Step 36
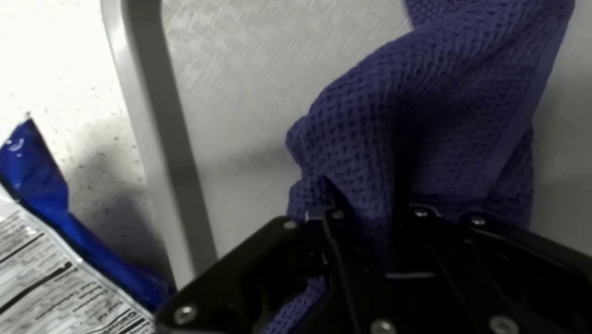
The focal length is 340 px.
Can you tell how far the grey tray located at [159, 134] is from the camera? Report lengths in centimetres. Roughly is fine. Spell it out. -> Sixteen centimetres
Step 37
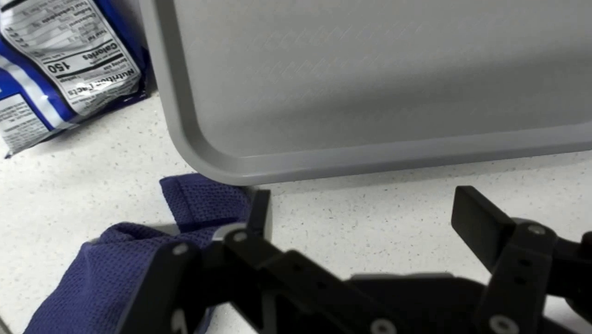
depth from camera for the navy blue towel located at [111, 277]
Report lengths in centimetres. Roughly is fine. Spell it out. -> Twenty-six centimetres
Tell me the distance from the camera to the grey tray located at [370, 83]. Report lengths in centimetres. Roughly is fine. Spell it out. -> Twenty-eight centimetres
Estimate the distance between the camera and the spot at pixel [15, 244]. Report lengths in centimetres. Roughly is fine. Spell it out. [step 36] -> Thirteen centimetres
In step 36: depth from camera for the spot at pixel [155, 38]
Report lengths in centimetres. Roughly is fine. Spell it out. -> Sixteen centimetres
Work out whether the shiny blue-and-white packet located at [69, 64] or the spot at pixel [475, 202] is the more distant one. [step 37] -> The shiny blue-and-white packet located at [69, 64]
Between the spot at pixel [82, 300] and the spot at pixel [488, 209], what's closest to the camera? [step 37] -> The spot at pixel [488, 209]
